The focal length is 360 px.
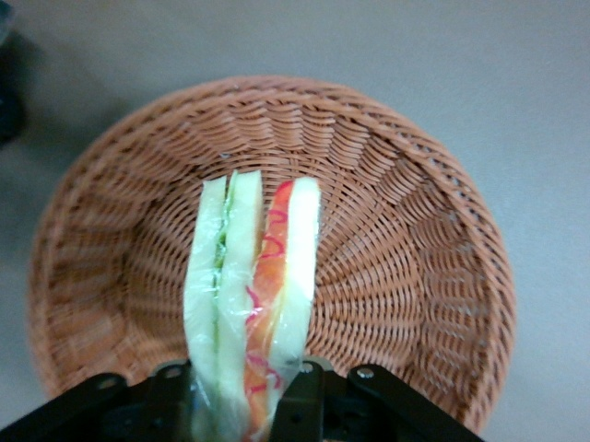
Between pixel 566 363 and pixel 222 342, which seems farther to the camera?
pixel 566 363

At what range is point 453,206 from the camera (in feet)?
0.663

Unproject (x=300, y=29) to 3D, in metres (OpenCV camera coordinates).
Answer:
(0.002, -0.133, 0.240)

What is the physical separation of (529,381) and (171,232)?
0.948 feet

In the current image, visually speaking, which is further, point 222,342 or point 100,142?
point 100,142

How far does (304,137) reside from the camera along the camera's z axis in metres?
0.225

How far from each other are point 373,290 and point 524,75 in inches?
7.01

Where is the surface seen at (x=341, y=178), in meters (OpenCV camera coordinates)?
(0.029, -0.032, 0.240)

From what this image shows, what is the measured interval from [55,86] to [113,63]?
0.147 ft

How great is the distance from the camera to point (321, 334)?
25.6 centimetres

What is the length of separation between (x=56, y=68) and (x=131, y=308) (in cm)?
17.7

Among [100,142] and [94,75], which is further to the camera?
[94,75]

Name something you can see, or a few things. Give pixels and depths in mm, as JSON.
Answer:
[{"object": "sandwich", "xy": [251, 295], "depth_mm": 123}]

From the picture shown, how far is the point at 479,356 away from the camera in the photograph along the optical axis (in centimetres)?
21.6

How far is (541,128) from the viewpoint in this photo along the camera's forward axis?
245 millimetres

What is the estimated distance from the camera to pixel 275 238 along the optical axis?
0.132 meters

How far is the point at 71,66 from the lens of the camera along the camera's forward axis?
247 millimetres

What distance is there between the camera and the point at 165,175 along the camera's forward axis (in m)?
0.234
